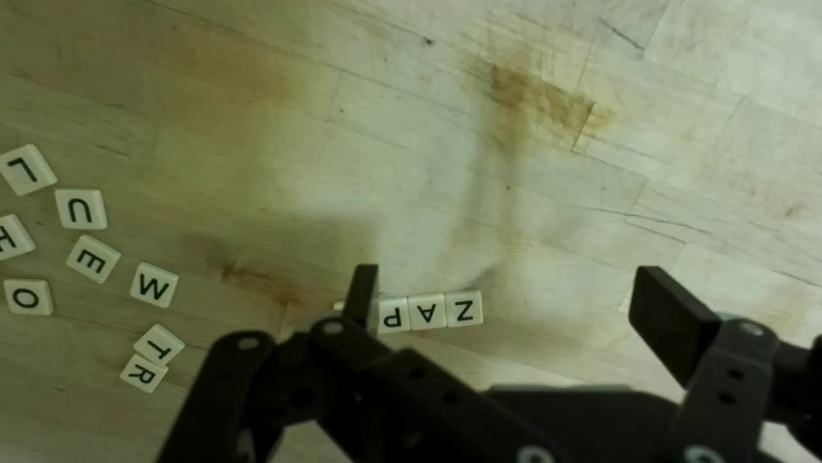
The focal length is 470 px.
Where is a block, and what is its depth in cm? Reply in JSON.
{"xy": [27, 172], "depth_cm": 20.9}
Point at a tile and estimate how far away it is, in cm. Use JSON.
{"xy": [81, 208], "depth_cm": 21.6}
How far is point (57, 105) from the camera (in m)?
0.203
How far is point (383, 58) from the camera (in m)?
0.199
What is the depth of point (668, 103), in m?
0.209
